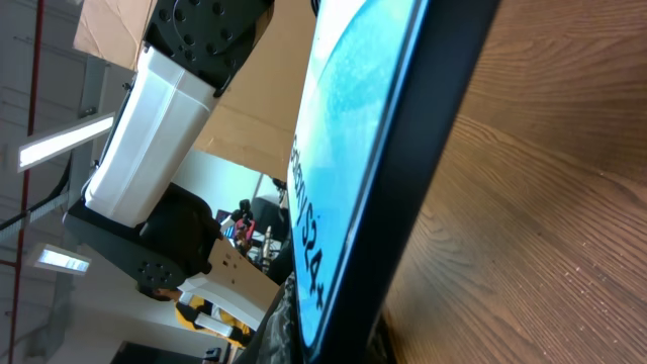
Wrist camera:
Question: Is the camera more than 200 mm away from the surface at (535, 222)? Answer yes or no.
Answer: Yes

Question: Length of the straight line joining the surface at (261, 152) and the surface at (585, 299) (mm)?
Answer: 863 mm

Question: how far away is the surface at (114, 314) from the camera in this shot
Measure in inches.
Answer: 167.9 in

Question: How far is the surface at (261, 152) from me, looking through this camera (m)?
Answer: 1.010 m

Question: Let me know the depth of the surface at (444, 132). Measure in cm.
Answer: 3.8 cm

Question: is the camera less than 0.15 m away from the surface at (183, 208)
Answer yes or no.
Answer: No

